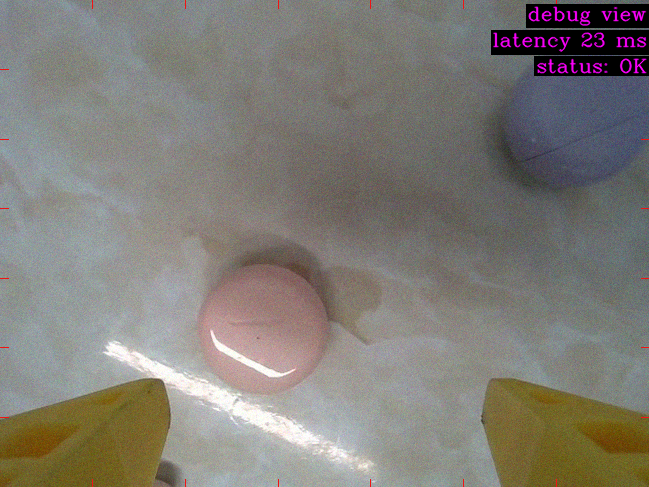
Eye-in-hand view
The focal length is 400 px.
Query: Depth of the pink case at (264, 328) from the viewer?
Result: 14.8 cm
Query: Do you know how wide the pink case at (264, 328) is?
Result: 4.8 cm
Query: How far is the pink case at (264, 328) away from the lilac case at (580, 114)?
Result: 13.5 cm
